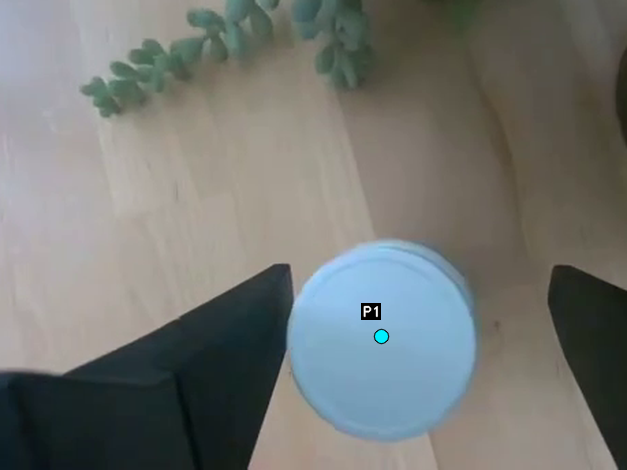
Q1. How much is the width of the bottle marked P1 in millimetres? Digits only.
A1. 30

